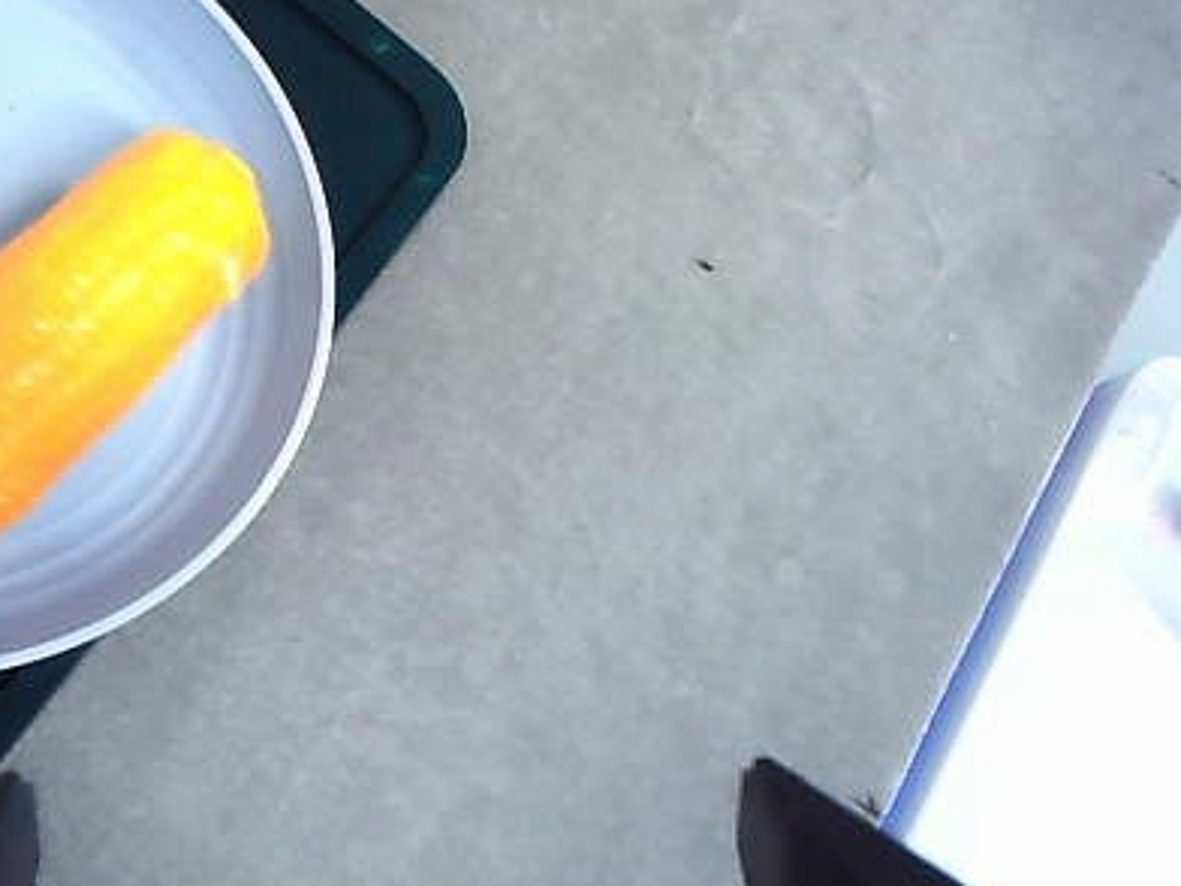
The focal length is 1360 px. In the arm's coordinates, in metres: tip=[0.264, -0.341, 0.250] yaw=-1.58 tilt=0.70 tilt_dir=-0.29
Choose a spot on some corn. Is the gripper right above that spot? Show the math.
Corn: at (46, 345)
Where the gripper would land: (189, 874)
Gap right in the image ≈ -0.041 m
Gap up in the image ≈ 0.113 m
Image right, in the arm's axes = (cos(yaw), sin(yaw)) = (cos(-1.58), sin(-1.58)) = (-0.009, -1.000)
Image up, in the arm's axes = (-sin(yaw), cos(yaw)) = (1.000, -0.009)
Move = gap right * image right + gap up * image up = -0.041 * (-0.009, -1.000) + 0.113 * (1.000, -0.009) = (0.113, 0.040) m
New position = tip + move = (0.264, -0.341) + (0.113, 0.040) = (0.377, -0.301) m
Length of the move = sqrt(0.113^2 + 0.040^2) = 0.120 m
Lined up (within 0.02 m)? 0.120 >= 0.02, so no
